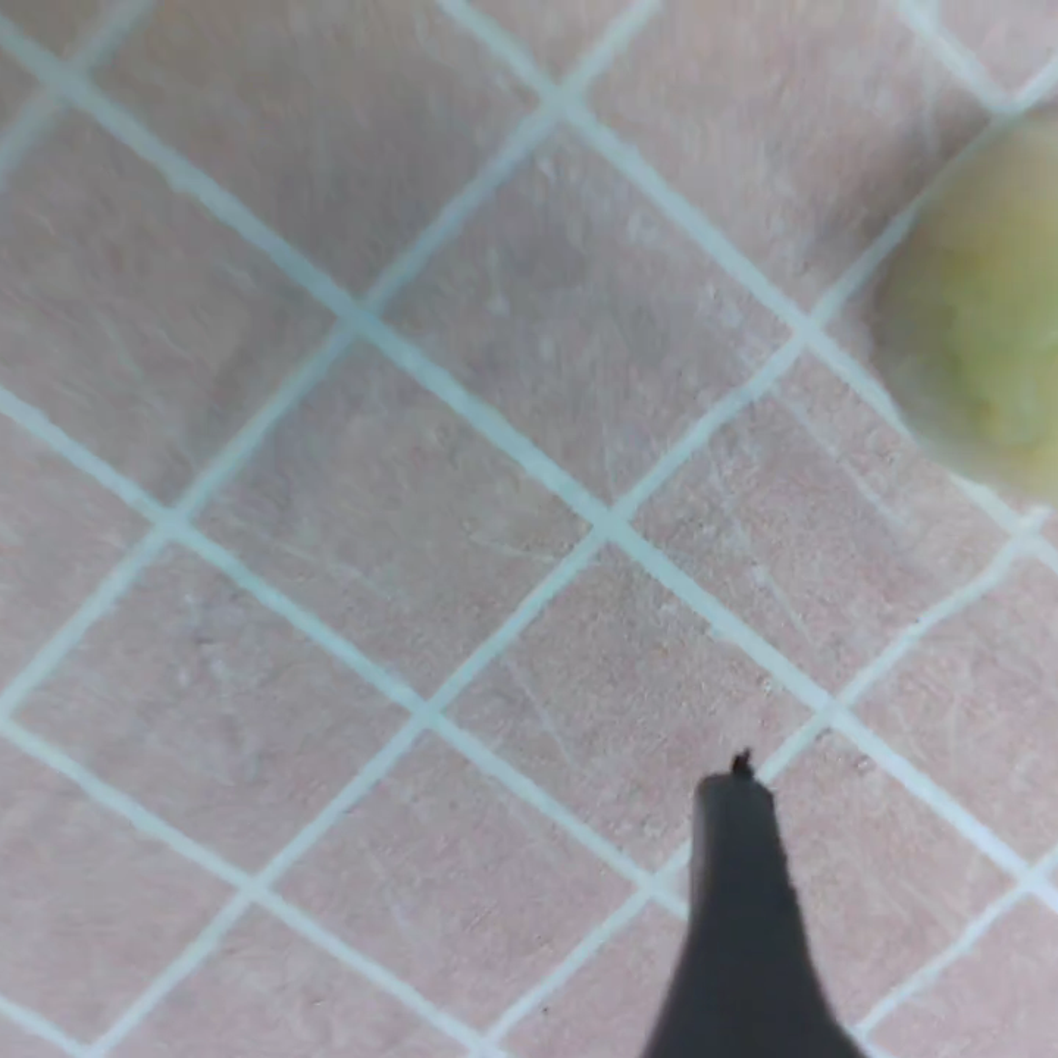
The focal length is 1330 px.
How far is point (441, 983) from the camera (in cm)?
21.3
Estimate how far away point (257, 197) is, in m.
0.175
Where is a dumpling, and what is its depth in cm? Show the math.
Pixel: (1016, 316)
Edge pixels: (1008, 121), (1008, 495)
Apparent size = 495 - 121 = 374 px
Physical size ~ 5.2 cm
Depth = focal length * physical size / apparent size = 1330 * 5.2 / 374 = 18.5 cm
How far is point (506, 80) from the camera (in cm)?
17.4
